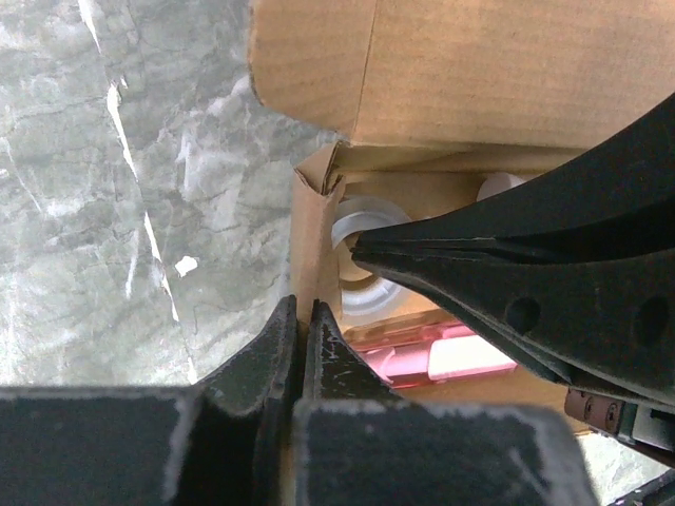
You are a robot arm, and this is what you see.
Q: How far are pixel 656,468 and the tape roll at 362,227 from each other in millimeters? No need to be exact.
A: 334
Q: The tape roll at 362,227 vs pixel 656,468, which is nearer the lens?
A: tape roll at 362,227
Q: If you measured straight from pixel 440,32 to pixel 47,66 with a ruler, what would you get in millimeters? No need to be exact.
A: 112
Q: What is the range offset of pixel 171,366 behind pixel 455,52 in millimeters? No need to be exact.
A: 63
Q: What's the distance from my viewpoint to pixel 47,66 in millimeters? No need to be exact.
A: 131
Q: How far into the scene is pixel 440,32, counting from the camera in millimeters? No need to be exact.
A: 106
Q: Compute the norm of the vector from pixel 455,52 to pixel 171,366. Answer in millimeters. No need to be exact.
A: 143
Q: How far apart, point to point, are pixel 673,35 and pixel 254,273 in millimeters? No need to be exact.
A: 147
